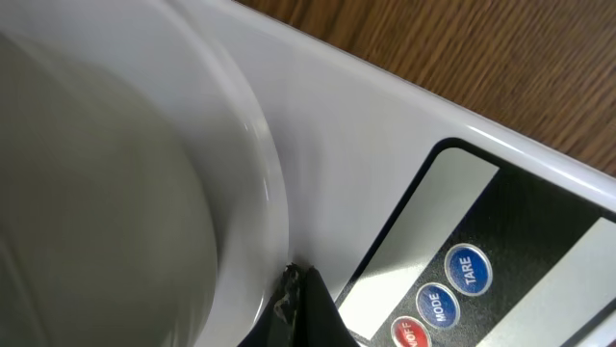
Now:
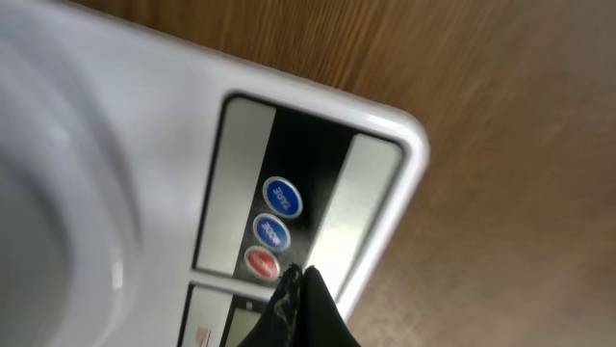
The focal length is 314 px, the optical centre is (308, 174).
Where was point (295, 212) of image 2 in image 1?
[477, 291]
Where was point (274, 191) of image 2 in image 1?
[461, 260]
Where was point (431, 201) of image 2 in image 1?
out of view
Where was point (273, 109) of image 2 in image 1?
[496, 168]
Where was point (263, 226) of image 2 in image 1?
[430, 296]
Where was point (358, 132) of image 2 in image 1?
[601, 217]
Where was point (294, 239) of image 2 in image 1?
[463, 322]
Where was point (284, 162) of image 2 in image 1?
[486, 231]
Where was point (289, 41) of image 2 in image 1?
[506, 90]
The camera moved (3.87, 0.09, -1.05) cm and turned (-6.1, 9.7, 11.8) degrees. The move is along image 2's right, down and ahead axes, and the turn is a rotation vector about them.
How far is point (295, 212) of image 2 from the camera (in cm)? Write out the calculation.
In image 1: (477, 291)
Lens distortion: small
With the camera's turn undone = (477, 291) rotated by (6.1, -9.7, -11.8) degrees = (425, 220)
Parallax in x = 425 - 295 = 130 px
Pixels from centre = 425 - 308 = 117 px
Depth = (focal length * move right - pixels from centre * move ahead) / parallax = (314 * 3.87 - 117 * (-1.05)) / 130 = (1215.18 - (-122.85)) / 130 = 1338.03 / 130 = 10.3 cm
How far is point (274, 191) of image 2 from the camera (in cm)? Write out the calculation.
In image 1: (461, 260)
Lens distortion: small
With the camera's turn undone = (461, 260) rotated by (6.1, -9.7, -11.8) degrees = (408, 196)
Parallax in x = 408 - 274 = 134 px
Pixels from centre = 408 - 308 = 100 px
Depth = (focal length * move right - pixels from centre * move ahead) / parallax = (314 * 3.87 - 100 * (-1.05)) / 134 = (1215.18 - (-105)) / 134 = 1320.18 / 134 = 9.9 cm
